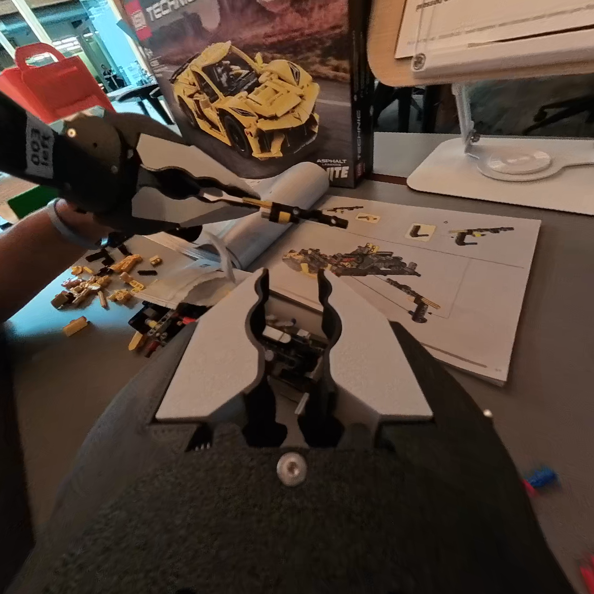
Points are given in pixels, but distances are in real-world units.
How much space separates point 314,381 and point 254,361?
0.365ft

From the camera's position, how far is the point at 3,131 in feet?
0.485

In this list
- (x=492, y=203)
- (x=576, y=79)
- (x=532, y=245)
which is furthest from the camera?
(x=576, y=79)

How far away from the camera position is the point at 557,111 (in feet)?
5.435

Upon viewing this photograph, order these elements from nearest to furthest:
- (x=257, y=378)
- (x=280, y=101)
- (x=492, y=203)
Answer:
(x=257, y=378) < (x=492, y=203) < (x=280, y=101)

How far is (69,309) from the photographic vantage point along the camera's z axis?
33.7 centimetres

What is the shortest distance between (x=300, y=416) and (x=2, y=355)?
1.218ft

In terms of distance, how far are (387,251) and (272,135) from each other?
0.896ft

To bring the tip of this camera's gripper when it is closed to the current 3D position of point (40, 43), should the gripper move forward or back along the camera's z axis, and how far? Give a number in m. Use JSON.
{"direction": "forward", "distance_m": 0.789}

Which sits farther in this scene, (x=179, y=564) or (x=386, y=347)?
(x=386, y=347)

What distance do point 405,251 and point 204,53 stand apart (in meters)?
0.403

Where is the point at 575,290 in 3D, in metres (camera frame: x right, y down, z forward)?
(0.222, -0.005, 0.198)

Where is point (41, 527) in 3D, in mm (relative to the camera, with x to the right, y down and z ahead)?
(-176, 159, 172)

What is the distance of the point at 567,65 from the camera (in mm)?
190

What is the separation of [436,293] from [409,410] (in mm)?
190

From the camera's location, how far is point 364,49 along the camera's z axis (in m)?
0.285

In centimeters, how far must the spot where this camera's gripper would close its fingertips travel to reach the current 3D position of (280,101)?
32.2

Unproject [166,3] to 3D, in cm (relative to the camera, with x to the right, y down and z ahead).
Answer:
(-18.0, -40.3, 34.2)

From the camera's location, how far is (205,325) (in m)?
0.092

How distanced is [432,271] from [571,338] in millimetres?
105

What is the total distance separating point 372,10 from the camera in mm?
265

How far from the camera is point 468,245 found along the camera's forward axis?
25.2 centimetres

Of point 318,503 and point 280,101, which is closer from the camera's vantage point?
point 318,503

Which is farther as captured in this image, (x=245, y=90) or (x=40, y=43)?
(x=40, y=43)

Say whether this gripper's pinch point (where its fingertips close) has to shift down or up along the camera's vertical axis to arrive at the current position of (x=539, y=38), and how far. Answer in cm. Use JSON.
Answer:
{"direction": "up", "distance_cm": 17.6}

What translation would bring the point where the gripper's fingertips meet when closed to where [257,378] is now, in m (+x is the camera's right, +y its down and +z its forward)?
(-0.011, 0.039, -0.080)

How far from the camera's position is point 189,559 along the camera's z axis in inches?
1.54
